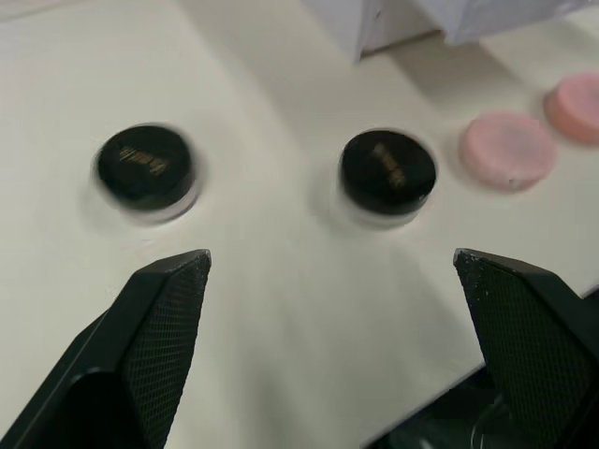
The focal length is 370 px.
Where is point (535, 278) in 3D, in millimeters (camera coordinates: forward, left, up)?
(73, -47, -11)

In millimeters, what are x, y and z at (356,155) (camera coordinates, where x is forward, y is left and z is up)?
(187, -29, 34)

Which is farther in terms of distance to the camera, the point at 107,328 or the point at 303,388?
the point at 303,388

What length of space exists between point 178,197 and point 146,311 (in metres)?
0.12

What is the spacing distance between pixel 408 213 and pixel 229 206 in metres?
0.09

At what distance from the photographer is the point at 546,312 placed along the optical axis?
0.216 ft

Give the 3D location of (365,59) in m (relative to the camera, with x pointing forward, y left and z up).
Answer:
(0.256, -0.047, 0.113)

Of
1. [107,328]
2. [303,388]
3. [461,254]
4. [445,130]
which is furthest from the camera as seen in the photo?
[445,130]

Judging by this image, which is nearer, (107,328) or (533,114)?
(107,328)

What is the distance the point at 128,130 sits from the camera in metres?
0.19

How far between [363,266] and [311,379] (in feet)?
0.19

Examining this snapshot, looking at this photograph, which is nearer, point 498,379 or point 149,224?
point 498,379

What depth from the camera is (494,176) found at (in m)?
0.20

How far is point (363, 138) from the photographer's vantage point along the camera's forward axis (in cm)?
19.0

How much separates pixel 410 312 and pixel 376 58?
7.05 inches

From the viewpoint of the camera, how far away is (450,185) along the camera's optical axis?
202 mm

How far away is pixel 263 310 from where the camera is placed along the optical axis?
0.555 feet

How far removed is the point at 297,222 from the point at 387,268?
0.166ft

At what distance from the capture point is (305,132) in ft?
0.73

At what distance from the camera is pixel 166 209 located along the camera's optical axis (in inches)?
7.34

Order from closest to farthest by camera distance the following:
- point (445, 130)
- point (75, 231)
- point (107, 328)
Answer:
point (107, 328) → point (75, 231) → point (445, 130)

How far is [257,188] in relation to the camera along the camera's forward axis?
20.2cm

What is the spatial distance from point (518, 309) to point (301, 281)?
0.11 metres
